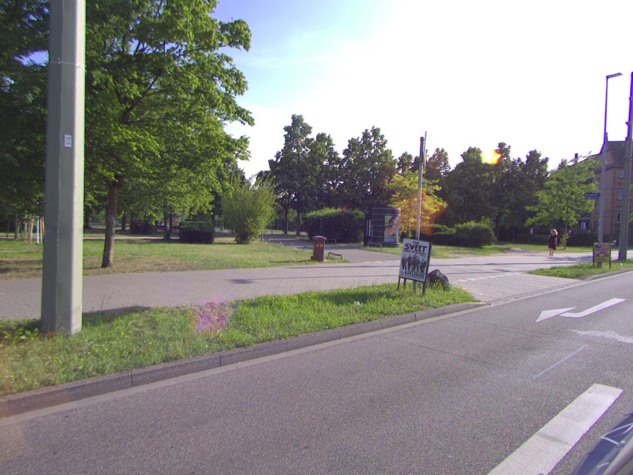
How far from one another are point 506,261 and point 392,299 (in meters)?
13.2

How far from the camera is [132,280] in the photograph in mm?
8542

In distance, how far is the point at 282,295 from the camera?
7471 mm

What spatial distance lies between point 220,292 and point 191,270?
2.96 meters

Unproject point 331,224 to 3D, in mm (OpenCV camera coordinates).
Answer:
(1178, -986, 32152)

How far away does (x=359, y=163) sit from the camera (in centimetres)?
5201

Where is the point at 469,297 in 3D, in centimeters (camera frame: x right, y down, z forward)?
(342, 128, 954)

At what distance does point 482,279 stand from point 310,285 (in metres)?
6.15

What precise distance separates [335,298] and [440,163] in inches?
1987

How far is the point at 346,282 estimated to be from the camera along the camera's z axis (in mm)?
10354

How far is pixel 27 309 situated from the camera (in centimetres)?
563

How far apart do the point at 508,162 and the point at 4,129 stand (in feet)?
202

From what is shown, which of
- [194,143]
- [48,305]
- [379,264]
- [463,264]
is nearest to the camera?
[48,305]

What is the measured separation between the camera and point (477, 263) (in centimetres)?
1812

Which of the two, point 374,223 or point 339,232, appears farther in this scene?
point 339,232

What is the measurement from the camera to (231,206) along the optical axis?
27670 millimetres

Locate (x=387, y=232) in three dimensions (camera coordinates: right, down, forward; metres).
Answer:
(4.67, -0.35, 27.76)

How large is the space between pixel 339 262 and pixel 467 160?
4557 cm

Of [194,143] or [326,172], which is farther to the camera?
[326,172]

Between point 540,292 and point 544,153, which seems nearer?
point 540,292

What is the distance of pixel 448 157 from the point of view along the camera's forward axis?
56.1 meters

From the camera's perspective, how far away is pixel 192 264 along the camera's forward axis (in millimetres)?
12128

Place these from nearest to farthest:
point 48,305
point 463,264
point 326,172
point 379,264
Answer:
1. point 48,305
2. point 379,264
3. point 463,264
4. point 326,172
